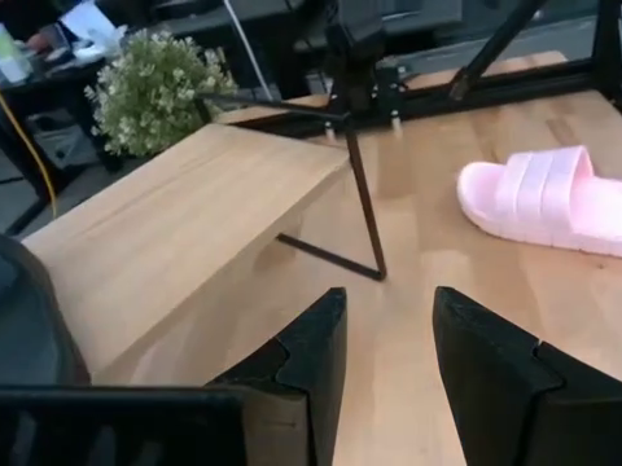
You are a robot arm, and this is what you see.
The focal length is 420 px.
Does this frame include the shelf? Write 1 for yes and 0 for no.
1
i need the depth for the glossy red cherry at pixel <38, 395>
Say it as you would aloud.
not in frame
